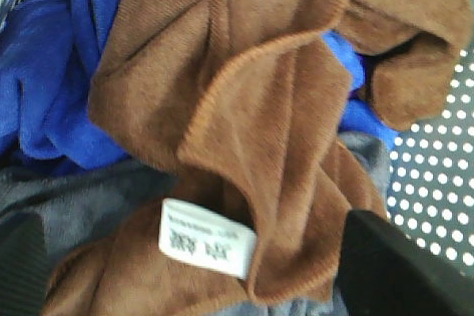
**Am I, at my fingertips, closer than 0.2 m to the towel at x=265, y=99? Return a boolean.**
True

